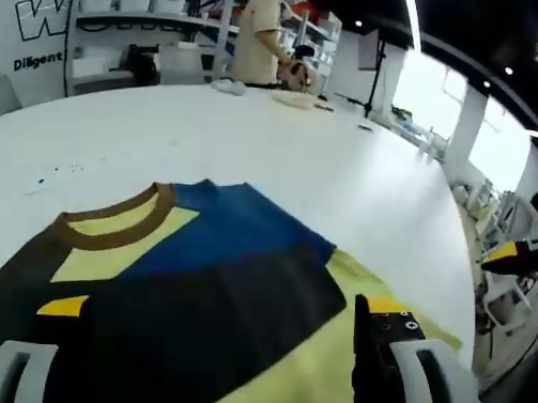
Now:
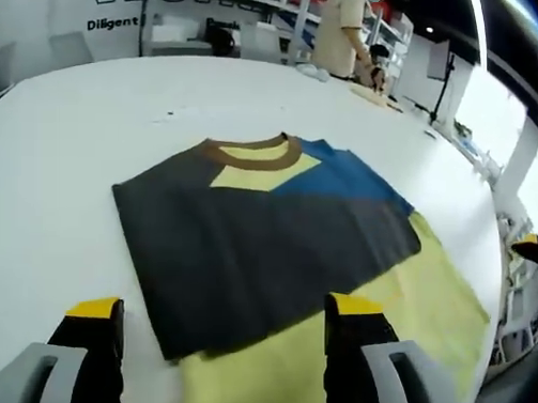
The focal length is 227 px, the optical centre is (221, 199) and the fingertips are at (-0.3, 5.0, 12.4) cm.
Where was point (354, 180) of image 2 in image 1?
[242, 228]
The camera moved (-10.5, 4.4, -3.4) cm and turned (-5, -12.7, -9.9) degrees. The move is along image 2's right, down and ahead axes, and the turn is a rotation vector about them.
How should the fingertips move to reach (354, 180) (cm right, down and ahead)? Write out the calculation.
In image 1: (242, 228)
Lens distortion: too large to triangulate
Depth ≈ 26.0 cm
Right of the camera ≈ 17.4 cm
Down from the camera ≈ -2.5 cm
Offset = (right, down, depth) - fingertips = (17.4, -2.5, 26.0) - (-0.3, 5.0, 12.4) = (17.7, -7.5, 13.6) cm
Between the fingers? no
